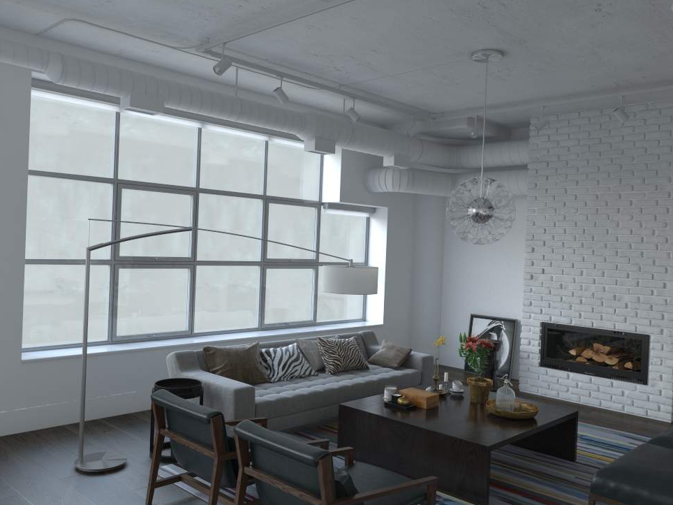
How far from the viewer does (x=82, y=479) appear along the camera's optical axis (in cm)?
415

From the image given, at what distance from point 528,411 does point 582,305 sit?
2538 mm

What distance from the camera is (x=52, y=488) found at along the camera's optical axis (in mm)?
3980

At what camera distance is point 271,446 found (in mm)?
2968

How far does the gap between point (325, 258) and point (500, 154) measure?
22.3m

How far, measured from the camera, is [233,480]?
3498 mm

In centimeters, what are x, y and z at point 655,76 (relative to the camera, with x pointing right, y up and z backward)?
(281, 155, -542)

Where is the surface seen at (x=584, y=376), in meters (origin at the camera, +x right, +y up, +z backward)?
(2.70, -1.35, -6.71)

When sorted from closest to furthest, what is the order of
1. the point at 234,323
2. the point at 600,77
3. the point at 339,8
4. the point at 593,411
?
1. the point at 339,8
2. the point at 600,77
3. the point at 593,411
4. the point at 234,323

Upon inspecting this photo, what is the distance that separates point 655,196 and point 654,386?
6.30ft

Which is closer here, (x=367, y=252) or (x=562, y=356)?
(x=562, y=356)

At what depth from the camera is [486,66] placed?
5009 millimetres

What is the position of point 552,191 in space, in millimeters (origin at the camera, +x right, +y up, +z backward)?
(2453, 689, -6995)

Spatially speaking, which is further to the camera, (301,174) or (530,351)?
(301,174)

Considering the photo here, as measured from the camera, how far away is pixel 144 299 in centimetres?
2169

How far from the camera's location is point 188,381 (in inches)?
191

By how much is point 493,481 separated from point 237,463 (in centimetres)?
189

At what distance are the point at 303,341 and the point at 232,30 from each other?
2915 millimetres

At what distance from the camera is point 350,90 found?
6.38 meters

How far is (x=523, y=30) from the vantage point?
4.43 m

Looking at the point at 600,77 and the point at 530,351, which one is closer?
the point at 600,77

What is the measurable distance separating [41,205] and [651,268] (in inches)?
680

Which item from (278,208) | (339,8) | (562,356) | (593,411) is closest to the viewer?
(339,8)
